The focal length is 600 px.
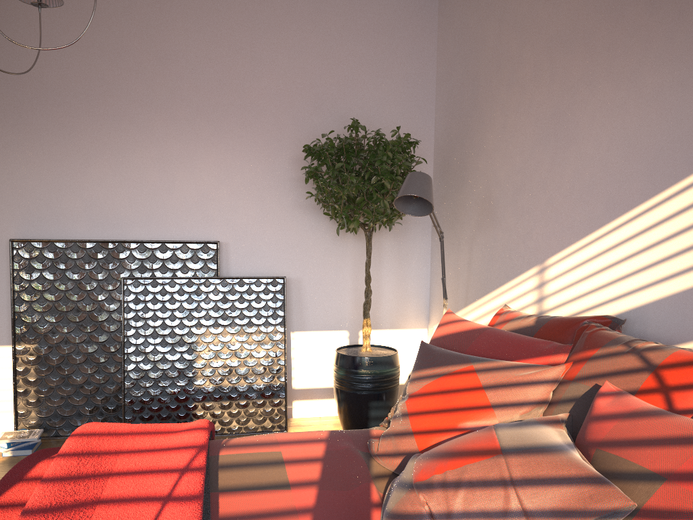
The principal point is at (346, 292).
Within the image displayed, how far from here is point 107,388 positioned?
381 cm

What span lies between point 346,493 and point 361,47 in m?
3.18

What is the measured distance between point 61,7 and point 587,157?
10.5 feet

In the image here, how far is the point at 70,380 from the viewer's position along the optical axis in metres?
3.76

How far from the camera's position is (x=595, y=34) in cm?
245

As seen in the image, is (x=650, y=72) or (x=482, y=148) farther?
(x=482, y=148)

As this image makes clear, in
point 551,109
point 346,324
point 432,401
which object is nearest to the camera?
point 432,401

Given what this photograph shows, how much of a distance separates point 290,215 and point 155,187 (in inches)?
35.0

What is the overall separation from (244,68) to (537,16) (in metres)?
1.89

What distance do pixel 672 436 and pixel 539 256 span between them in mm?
1654

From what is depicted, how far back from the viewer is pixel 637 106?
222cm

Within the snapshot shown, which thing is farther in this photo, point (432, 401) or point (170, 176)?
point (170, 176)

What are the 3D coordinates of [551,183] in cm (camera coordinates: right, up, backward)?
(95, 51, -279)

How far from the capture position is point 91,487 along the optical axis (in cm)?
170

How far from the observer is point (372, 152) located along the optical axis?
12.0ft

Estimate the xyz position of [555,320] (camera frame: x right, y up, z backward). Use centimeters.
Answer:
(83, -11, -236)

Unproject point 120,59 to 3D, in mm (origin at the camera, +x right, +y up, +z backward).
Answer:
(-1415, 1460, -3746)

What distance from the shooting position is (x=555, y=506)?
1292mm

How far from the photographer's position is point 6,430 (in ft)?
12.5

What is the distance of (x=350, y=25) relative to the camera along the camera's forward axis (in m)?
4.03

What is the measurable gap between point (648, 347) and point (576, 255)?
2.74ft

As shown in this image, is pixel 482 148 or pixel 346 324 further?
pixel 346 324

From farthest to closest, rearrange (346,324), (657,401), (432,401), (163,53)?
(346,324)
(163,53)
(432,401)
(657,401)
